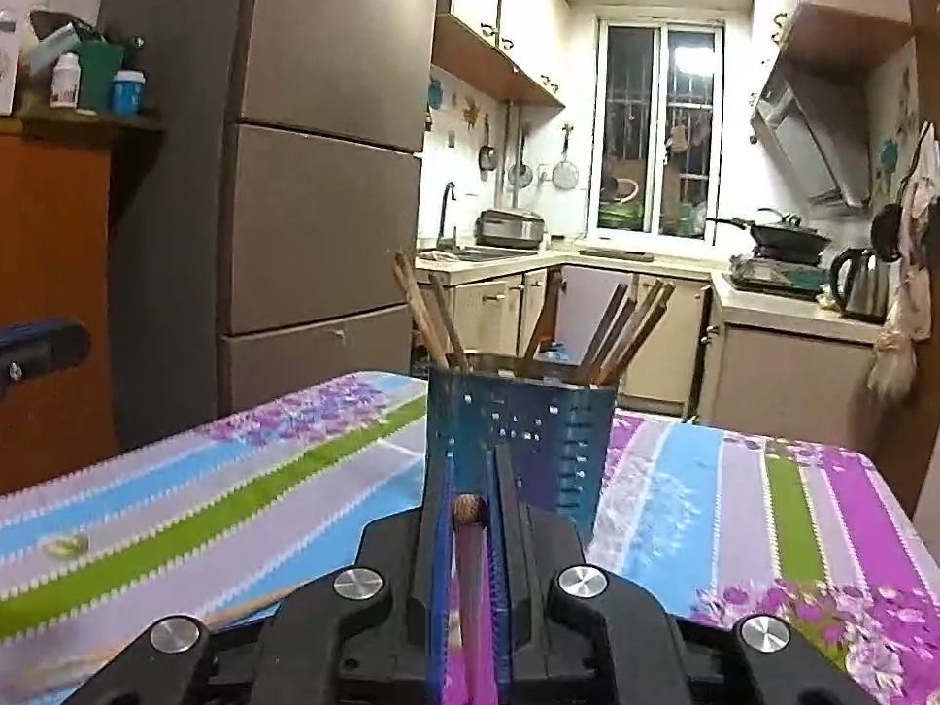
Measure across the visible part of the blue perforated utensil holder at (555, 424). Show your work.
Physical size ~ 14.2 cm
Opposite edges: (427, 428), (605, 458)
Size in the image = sqrt((605 - 427)**2 + (458 - 428)**2) = 181 px
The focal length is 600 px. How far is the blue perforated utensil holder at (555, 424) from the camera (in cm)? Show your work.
Distance = focal length * physical size / size in the image = 600 * 14.2 / 181 = 47.1 cm
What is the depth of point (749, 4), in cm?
278.4
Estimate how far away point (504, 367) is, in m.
0.51
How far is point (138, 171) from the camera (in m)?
1.02
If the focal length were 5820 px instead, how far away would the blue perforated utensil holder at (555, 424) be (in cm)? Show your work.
Distance = focal length * physical size / size in the image = 5820 * 14.2 / 181 = 456.6 cm
